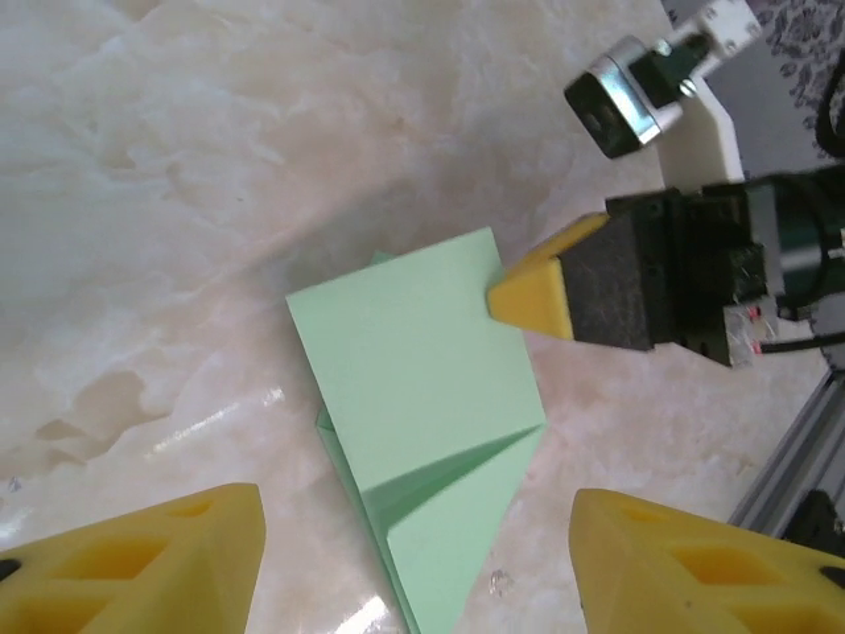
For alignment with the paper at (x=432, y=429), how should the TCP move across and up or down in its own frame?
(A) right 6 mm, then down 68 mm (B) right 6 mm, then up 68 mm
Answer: (A)
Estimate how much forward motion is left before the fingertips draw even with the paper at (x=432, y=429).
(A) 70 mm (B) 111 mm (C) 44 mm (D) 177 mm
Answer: (B)
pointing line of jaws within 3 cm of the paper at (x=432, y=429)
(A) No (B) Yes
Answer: (A)
